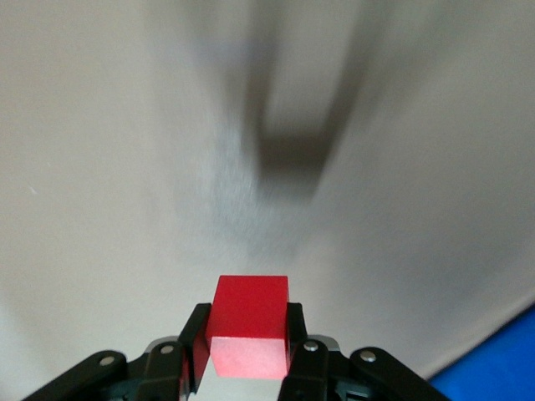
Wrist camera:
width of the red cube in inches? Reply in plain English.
The red cube: about 1.3 inches.
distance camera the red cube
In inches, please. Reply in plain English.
Approximately 5.3 inches.
